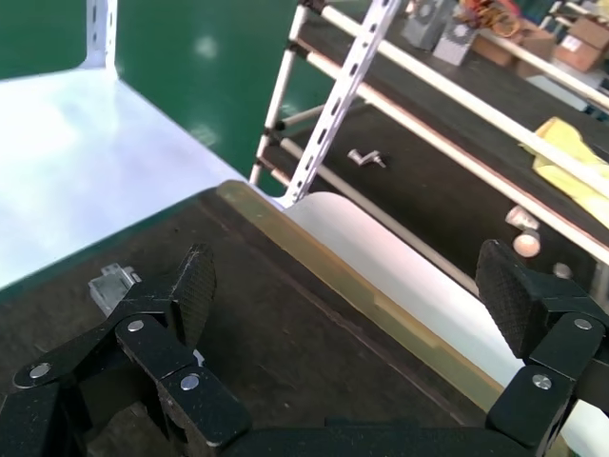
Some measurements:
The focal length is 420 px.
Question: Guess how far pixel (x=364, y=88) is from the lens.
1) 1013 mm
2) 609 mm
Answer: 1

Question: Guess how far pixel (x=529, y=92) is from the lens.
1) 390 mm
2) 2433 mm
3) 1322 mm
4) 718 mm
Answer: 3

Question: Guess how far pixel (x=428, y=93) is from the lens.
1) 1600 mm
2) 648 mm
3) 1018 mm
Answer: 3

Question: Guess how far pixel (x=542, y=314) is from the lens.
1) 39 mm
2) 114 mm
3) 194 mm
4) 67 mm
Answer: 2

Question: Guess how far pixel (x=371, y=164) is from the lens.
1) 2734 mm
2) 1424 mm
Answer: 2

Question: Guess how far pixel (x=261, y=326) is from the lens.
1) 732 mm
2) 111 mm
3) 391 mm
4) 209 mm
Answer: 3

